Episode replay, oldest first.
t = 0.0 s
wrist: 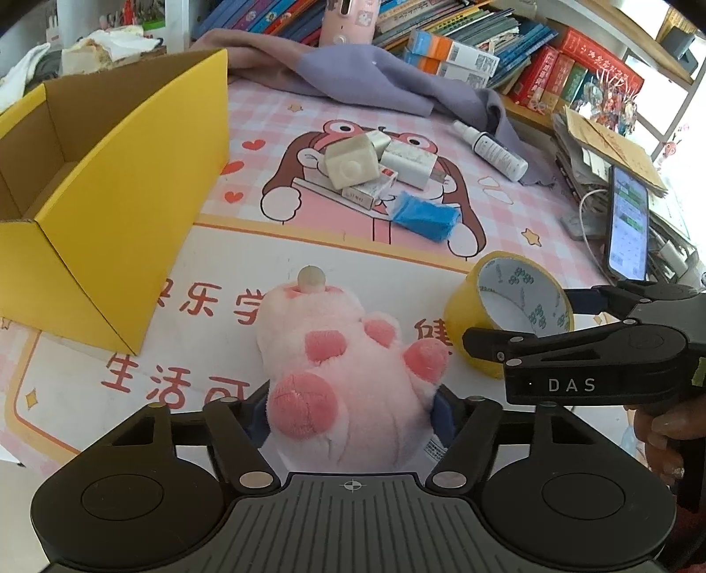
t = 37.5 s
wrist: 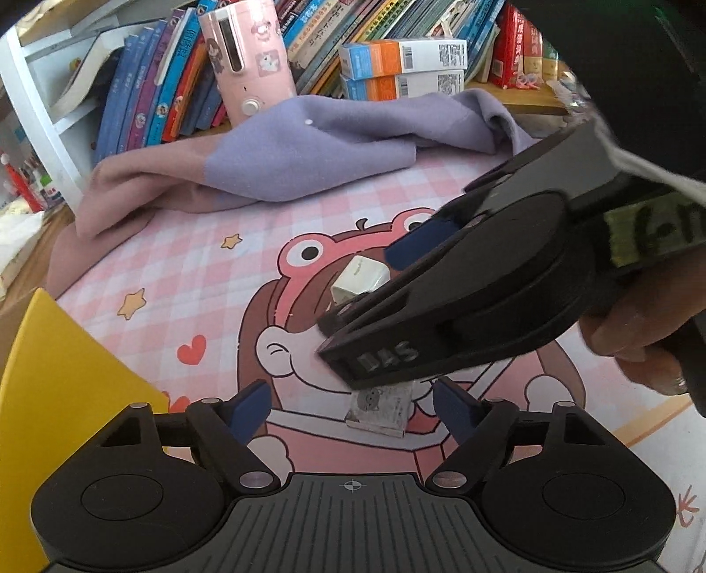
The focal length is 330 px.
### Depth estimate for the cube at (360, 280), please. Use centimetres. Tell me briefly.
Close to 19.3 centimetres.

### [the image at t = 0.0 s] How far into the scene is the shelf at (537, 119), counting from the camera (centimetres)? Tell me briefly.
That's 46.9 centimetres.

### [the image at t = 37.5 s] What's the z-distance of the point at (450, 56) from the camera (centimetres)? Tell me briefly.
It's roughly 29.3 centimetres from the lens.

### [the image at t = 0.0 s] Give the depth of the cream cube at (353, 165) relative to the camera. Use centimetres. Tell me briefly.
About 25.4 centimetres.

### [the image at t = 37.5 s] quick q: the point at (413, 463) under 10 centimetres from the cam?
Nope.

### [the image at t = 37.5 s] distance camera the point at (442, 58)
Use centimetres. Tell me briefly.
Maybe 29.4 centimetres.

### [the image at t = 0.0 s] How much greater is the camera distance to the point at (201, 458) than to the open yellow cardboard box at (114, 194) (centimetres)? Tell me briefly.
Roughly 2.3 centimetres farther from the camera.

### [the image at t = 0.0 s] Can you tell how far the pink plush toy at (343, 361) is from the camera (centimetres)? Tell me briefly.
11.7 centimetres, roughly.

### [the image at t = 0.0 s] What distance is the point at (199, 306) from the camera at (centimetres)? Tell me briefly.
Estimated at 20.1 centimetres.

